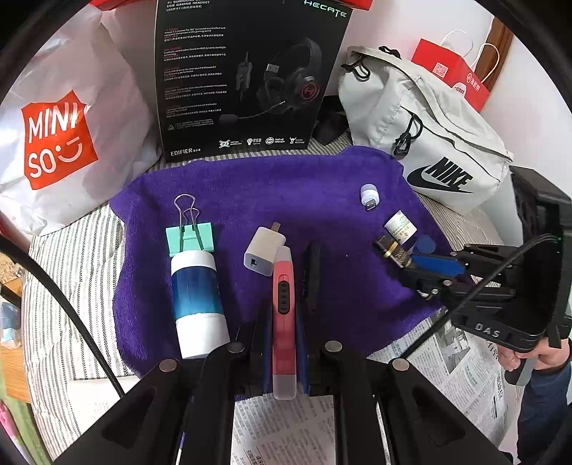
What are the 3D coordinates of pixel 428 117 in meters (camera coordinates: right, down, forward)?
(0.209, -0.189, 0.221)

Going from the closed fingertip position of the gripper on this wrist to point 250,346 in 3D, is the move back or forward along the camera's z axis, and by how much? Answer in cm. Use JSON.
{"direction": "back", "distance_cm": 5.1}

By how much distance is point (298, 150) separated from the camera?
309 millimetres

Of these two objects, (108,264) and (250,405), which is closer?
(250,405)

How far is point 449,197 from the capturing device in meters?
0.30

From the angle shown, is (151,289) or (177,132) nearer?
(151,289)

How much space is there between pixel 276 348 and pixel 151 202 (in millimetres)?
172

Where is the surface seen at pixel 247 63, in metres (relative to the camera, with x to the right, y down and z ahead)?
(-0.038, -0.198, 0.170)

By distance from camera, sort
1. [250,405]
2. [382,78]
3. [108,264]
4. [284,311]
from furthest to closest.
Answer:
[382,78]
[108,264]
[250,405]
[284,311]

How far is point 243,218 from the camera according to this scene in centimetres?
21.6

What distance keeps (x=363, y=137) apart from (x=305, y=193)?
15.1 cm

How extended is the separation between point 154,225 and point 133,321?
0.296 feet

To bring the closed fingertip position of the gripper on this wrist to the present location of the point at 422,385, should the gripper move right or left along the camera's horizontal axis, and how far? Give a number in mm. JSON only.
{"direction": "right", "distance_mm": 46}

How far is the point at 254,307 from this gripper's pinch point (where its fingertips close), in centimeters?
4.8

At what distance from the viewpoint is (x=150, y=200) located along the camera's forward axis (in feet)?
0.59

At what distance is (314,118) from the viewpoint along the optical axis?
26.7cm

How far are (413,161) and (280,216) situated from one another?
221 millimetres

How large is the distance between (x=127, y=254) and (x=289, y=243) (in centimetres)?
14.6

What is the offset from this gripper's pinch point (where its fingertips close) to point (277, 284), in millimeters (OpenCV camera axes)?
(-3, -15, -11)

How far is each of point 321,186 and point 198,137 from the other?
166mm

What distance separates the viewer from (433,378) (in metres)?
0.16

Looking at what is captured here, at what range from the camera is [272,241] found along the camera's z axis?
17.6 centimetres

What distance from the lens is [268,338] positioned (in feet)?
0.28

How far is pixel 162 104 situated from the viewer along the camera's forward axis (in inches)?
6.86

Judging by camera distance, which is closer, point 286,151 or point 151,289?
point 151,289

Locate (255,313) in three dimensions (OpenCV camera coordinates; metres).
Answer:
(-0.022, 0.051, 0.169)

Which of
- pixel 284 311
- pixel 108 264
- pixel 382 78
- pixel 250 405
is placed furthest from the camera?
pixel 382 78
